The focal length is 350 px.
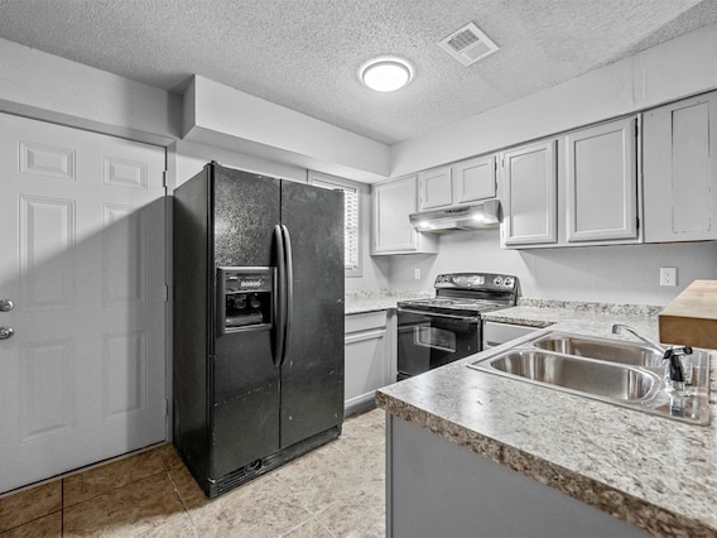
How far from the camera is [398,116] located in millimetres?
2958

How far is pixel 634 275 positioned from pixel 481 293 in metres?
1.12

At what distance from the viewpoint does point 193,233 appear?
2083mm

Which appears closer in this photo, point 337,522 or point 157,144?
point 337,522

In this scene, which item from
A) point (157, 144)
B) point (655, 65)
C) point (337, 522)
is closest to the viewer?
point (337, 522)

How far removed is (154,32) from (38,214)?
4.05 feet

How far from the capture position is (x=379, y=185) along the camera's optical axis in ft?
12.5

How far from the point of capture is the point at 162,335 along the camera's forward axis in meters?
2.48

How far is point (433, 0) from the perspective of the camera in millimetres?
1688

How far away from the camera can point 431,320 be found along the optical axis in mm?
2867

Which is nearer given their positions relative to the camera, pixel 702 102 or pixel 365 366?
pixel 702 102

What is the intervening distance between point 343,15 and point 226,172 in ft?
3.31

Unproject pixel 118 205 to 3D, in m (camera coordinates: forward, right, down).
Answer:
(2.31, -1.58, -0.42)

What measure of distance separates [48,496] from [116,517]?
50 centimetres

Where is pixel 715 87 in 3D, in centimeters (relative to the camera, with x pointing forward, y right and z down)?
(187, 191, -97)

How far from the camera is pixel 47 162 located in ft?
6.83

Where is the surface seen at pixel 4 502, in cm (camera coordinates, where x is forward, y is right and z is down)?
(186, -188, 124)

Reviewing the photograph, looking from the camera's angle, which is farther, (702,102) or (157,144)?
(157,144)

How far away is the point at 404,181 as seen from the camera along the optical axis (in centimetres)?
356

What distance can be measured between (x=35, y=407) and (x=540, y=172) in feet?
11.8

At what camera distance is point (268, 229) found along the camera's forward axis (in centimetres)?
208

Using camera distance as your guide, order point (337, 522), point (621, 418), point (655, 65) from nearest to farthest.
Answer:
point (621, 418)
point (337, 522)
point (655, 65)

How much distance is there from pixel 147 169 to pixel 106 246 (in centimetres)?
59
